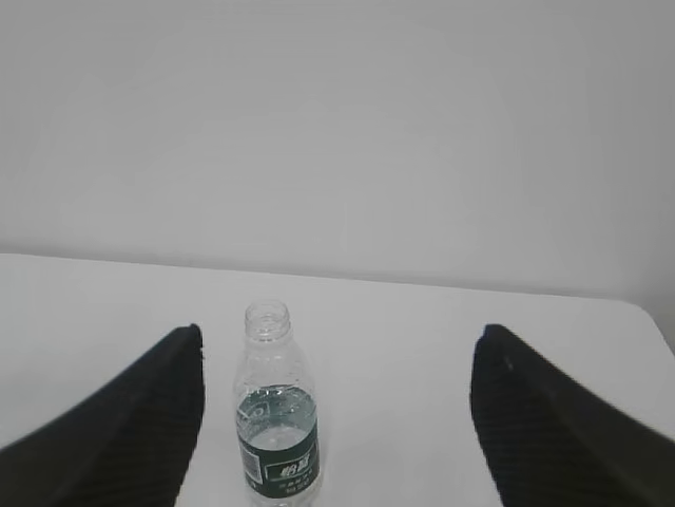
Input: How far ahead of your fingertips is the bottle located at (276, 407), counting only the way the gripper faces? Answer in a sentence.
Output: Along the gripper's pointing direction, the bottle located at (276, 407) lies ahead of the fingertips by 0.171 m.
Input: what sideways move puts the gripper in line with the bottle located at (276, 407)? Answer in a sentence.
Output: Seen from the wrist camera, the bottle located at (276, 407) is offset from the fingertips by 0.037 m to the left.
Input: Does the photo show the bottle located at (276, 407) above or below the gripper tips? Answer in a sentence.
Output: In the photo, the bottle located at (276, 407) is below the gripper tips.
